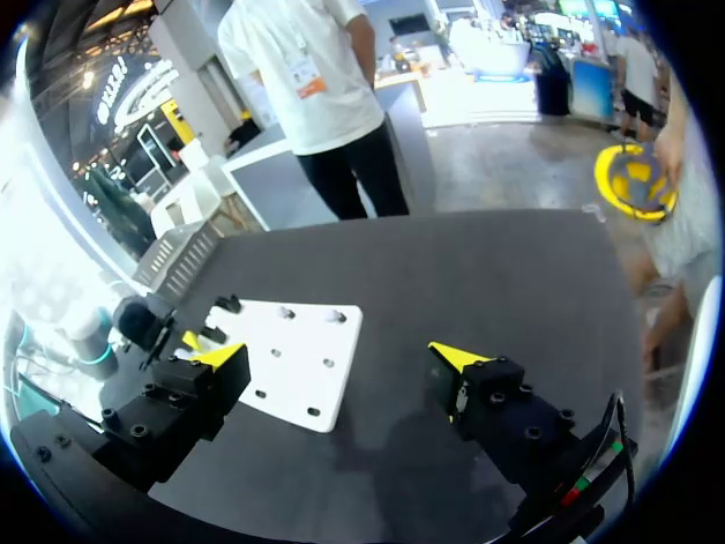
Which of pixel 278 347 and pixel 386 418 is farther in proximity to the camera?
pixel 278 347

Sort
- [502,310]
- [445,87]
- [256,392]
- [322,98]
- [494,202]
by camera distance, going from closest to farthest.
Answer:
[502,310] → [256,392] → [322,98] → [494,202] → [445,87]

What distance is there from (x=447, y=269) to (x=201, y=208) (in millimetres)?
2120

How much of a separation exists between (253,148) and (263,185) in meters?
0.396

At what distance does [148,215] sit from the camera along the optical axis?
236.2cm

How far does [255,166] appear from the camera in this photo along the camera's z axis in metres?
1.538

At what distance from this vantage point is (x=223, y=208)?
197.3cm

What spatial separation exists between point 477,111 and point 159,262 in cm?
316.6

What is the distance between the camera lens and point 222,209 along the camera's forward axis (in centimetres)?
196.1

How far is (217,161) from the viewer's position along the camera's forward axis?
199.4 cm

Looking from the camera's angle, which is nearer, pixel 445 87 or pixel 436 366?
pixel 436 366

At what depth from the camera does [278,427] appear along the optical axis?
23.8 cm

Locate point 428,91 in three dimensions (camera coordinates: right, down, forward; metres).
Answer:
(0.843, -2.161, 2.293)

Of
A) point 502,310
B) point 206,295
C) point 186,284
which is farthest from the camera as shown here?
point 186,284

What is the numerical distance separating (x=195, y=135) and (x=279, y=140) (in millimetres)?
2284

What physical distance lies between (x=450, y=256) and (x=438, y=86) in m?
3.050

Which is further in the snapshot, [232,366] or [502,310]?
[502,310]

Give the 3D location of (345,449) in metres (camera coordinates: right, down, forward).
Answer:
(-0.014, 0.185, 0.205)

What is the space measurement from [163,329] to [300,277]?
26.5cm

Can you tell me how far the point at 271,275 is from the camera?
41.5 cm

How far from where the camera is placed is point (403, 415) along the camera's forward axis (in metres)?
0.213

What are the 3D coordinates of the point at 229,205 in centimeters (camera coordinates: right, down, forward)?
(-127.9, -64.1, 204.6)

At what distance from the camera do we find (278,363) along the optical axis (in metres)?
0.291
